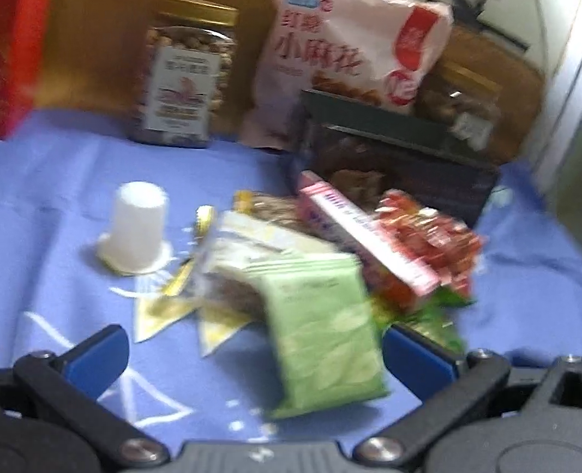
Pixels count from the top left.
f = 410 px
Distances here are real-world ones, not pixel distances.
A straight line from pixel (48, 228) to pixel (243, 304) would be 135 millimeters long.
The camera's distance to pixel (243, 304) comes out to 231 millimeters.
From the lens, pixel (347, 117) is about 441 millimeters away.
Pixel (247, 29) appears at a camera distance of 439 millimeters.
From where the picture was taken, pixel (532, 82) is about 584 millimeters away.
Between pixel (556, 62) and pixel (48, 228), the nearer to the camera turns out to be pixel (48, 228).
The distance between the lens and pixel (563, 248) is 502 millimeters.
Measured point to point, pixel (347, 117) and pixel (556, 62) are 506 millimeters apart.
